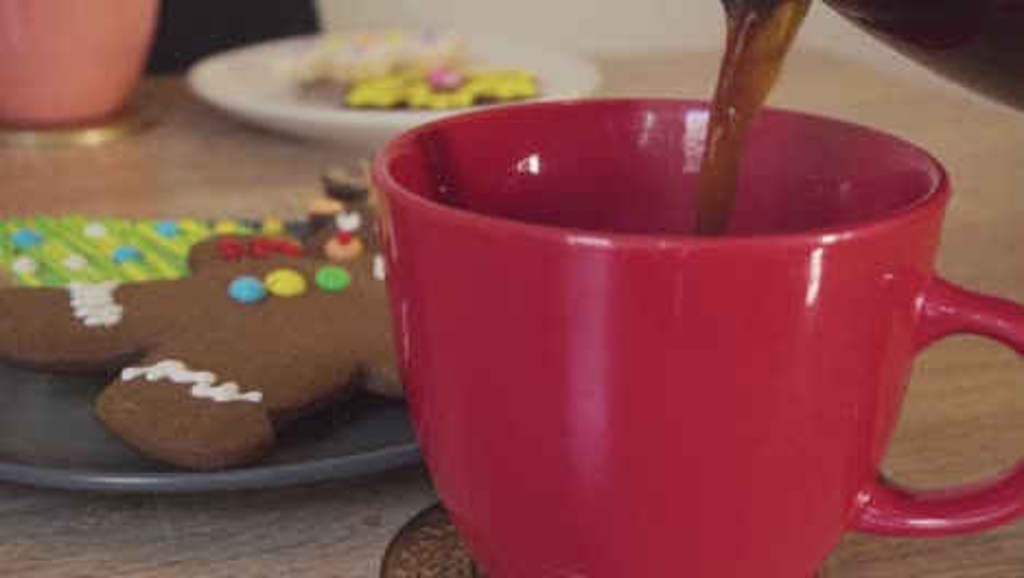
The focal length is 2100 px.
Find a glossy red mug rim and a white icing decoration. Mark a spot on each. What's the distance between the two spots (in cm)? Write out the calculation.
Glossy red mug rim: pixel (650, 239), depth ≈ 36.3 cm
White icing decoration: pixel (191, 379), depth ≈ 45.9 cm
Offset in the image plane ≈ 9.8 cm
Depth offset = 45.9 - 36.3 = 9.6 cm
Straight-line distance = √(offset in the image plane² + depth offset²) = √(9.8² + 9.6²) = 13.7 cm
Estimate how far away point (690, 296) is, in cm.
36.5
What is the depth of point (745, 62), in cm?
41.8
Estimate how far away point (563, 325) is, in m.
0.371
